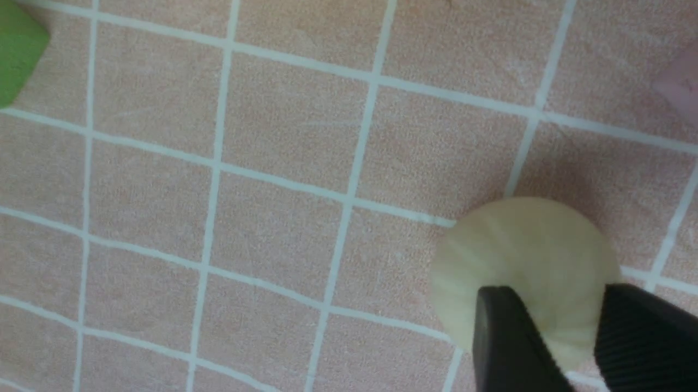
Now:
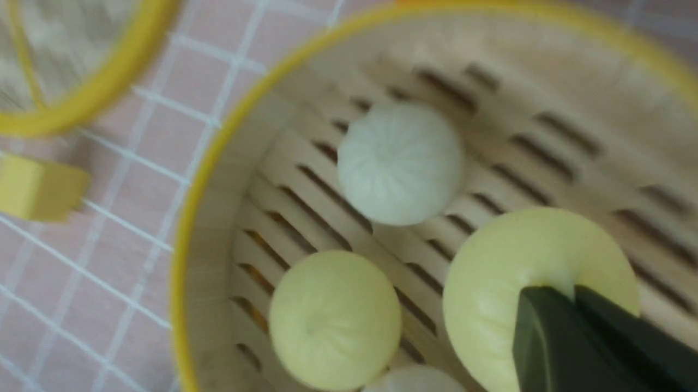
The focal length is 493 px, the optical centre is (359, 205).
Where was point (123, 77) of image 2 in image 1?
out of view
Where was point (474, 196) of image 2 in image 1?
out of view
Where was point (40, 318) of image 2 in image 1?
out of view
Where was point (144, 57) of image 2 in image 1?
out of view
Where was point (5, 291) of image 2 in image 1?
out of view
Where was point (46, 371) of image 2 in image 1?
out of view
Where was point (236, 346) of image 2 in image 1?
out of view
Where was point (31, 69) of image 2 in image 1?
out of view
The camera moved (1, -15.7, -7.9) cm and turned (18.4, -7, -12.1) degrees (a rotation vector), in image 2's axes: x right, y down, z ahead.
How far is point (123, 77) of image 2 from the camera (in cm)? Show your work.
In image 1: out of view, so can't triangulate
Depth ≈ 29.8 cm
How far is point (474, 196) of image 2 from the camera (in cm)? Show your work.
In image 1: out of view, so can't triangulate
Depth ≈ 21.3 cm
